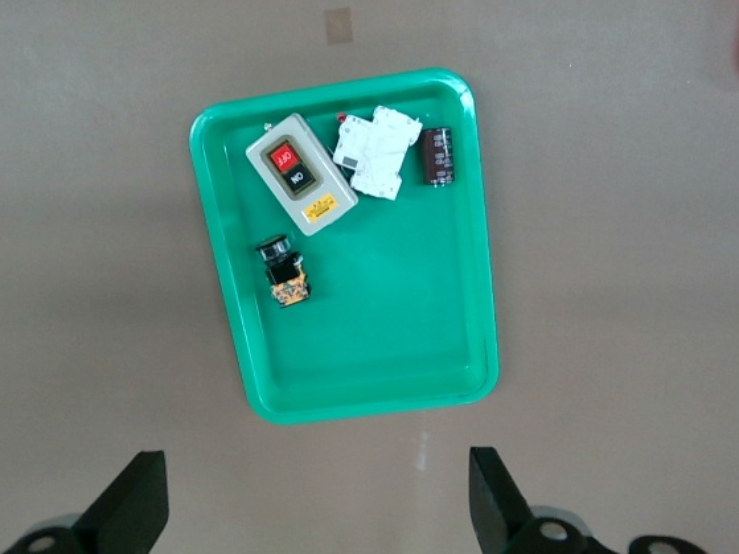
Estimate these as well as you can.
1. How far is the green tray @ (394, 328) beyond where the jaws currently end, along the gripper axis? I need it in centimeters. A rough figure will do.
37 cm.
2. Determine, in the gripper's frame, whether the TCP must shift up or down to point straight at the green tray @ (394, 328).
Down.
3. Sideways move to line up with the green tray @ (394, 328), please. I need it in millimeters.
Right by 53 mm.
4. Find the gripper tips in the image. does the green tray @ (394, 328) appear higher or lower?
Higher.
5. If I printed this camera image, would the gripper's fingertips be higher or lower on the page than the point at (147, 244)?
Lower.
